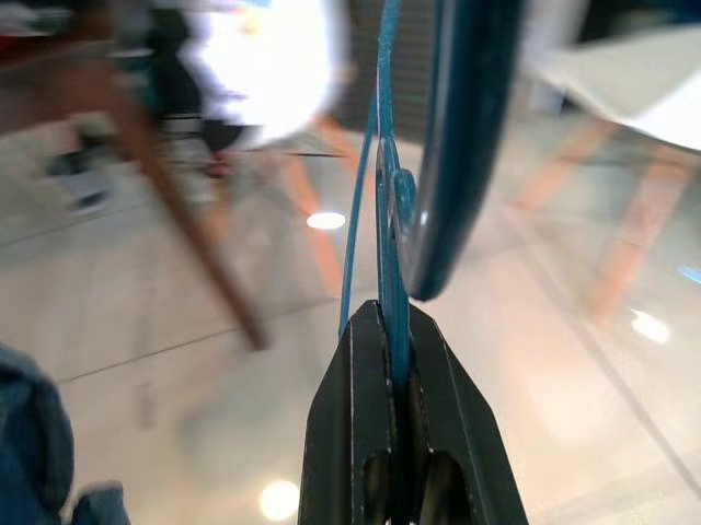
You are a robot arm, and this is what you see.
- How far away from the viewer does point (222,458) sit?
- around 31.1 inches
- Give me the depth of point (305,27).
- around 22.6 inches
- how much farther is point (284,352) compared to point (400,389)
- around 32.4 inches
